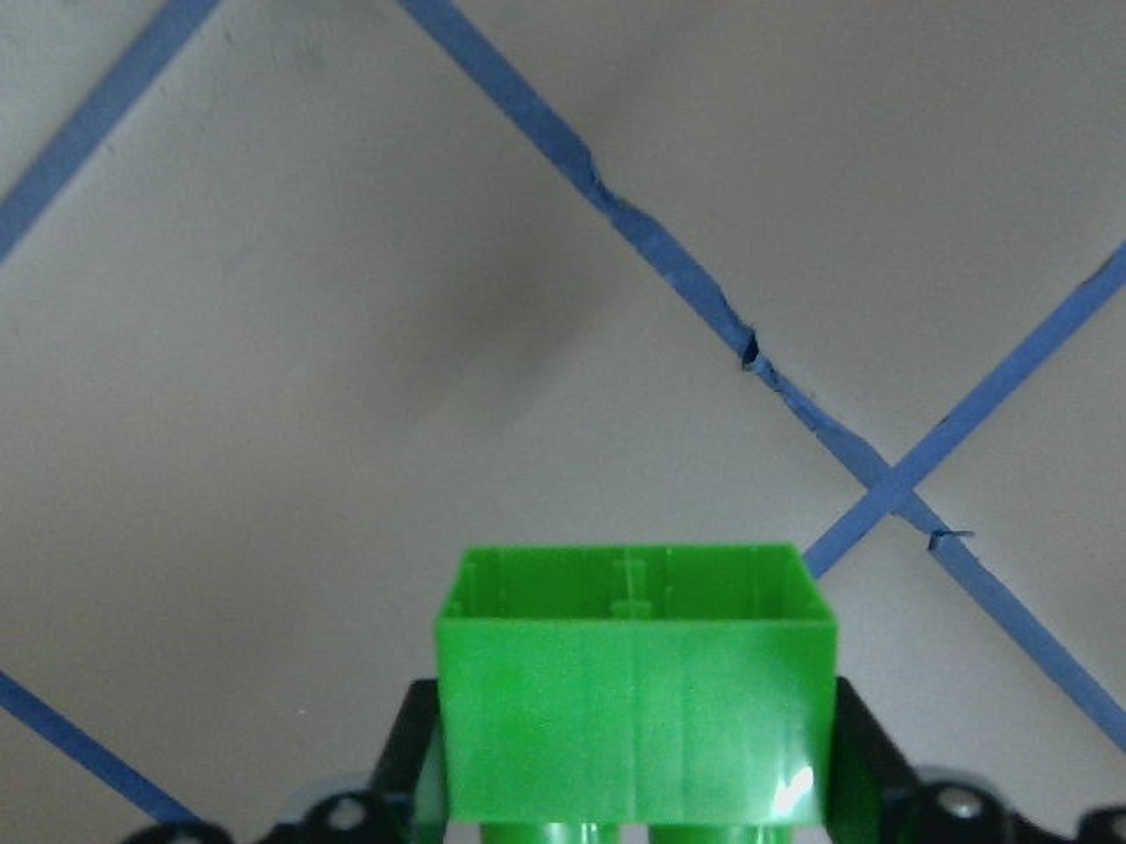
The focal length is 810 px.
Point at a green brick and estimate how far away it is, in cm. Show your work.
Position in the image: (623, 684)
Endpoints: (440, 685), (833, 685)
Apparent size = 833 - 440 = 393 px
True size: about 6.2 cm
Depth = focal length * true size / apparent size = 810 * 6.2 / 393 = 12.8 cm
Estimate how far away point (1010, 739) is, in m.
0.274
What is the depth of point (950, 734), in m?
0.272
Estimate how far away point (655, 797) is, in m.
0.130
